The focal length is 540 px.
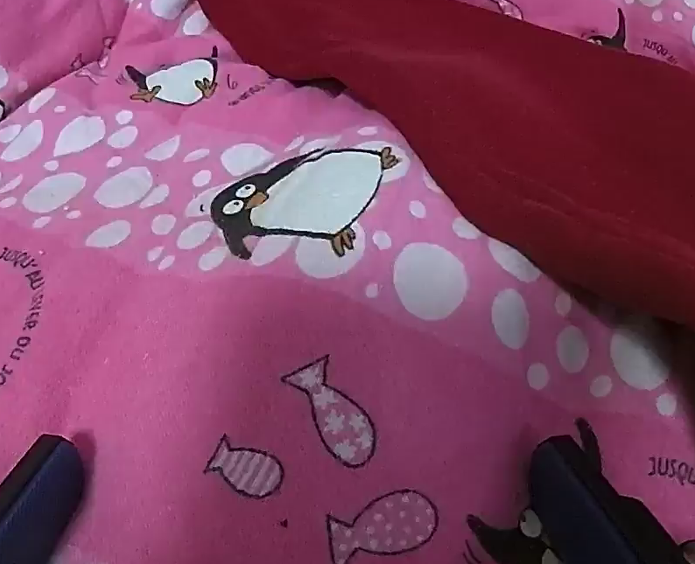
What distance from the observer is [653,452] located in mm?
105

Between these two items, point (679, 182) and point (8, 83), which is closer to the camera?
point (679, 182)

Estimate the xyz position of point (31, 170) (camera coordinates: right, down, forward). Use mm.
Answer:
(-113, -41, 167)

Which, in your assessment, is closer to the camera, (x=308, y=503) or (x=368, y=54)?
(x=308, y=503)

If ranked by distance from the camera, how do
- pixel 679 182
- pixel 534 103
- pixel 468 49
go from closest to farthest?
pixel 679 182, pixel 534 103, pixel 468 49

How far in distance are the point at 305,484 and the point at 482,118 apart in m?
0.128

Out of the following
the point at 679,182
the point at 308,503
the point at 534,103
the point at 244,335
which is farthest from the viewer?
the point at 534,103

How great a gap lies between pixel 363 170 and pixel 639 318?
8.7 cm

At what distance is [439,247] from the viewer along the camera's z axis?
0.137m

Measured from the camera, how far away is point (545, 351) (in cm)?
12.2

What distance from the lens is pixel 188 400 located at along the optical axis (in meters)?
0.099

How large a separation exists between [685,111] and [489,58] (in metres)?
0.081

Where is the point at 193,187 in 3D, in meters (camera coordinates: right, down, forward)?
(-0.049, -0.030, 0.163)

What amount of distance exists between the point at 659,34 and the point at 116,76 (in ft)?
0.887

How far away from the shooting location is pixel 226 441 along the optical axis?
0.094 metres

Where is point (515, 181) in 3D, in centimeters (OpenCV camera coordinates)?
(4.9, -2.9, 14.8)

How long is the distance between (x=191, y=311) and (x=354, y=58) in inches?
4.76

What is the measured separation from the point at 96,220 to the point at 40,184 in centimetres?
3.5

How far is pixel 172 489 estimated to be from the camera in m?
0.086

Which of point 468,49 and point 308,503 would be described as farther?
point 468,49

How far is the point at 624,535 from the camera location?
72 mm

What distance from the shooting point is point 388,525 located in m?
0.090

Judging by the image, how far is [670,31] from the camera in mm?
223
